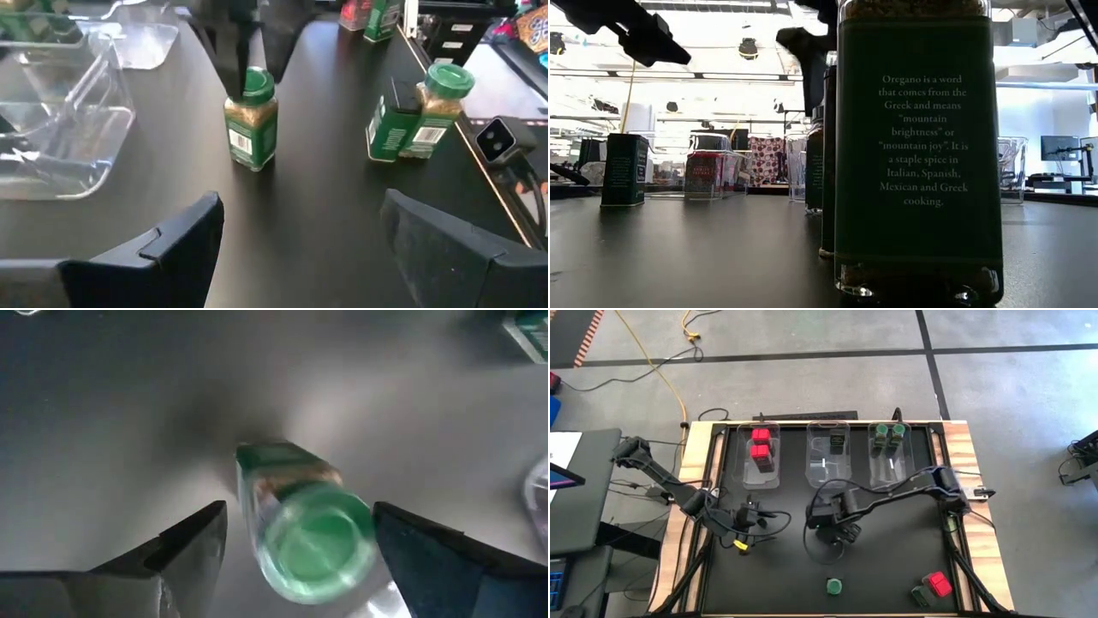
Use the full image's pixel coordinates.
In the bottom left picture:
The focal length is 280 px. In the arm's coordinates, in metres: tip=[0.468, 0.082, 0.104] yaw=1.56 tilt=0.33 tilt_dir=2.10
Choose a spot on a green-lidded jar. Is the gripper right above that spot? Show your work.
Green-lidded jar: at (305, 534)
Going straight down, the gripper lands at: (304, 513)
Error right in the picture ≈ -0.004 m
Error up in the picture ≈ -0.003 m
Picture right, in the arm's axes = (cos(yaw), sin(yaw)) = (cos(1.56), sin(1.56)) = (0.011, 1.000)
Picture up, in the arm's axes = (-sin(yaw), cos(yaw)) = (-1.000, 0.011)
Move = error right × picture right + error up × picture up = -0.004 × (0.011, 1.000) + (-0.003) × (-1.000, 0.011) = (0.003, -0.004) m
New position = tip + move = (0.468, 0.082) + (0.003, -0.004) = (0.471, 0.078) m
Length of the move = √(0.003² + (-0.004)²) = 0.005 m
Lined up (within 0.02 m)? 0.005 < 0.02, so yes
